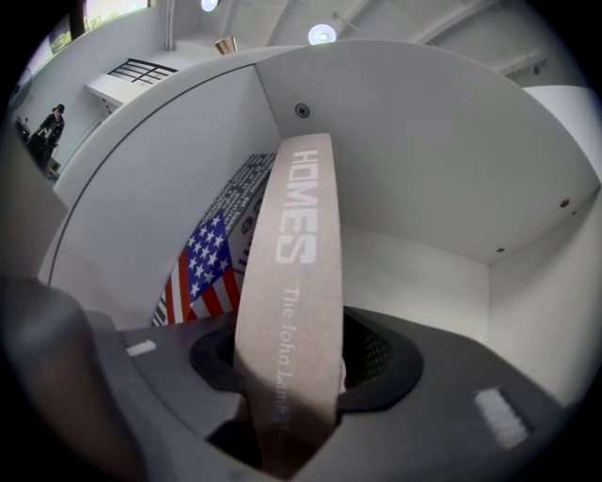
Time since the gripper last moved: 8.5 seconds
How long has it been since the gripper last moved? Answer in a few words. 8.5 seconds
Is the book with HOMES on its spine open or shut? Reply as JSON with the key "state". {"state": "shut"}
How far is the tan book @ (296,283) from the flag-covered book @ (202,268) in meters? Leave out the unit. 0.057
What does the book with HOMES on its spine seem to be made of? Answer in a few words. Paper and card
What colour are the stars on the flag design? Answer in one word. White
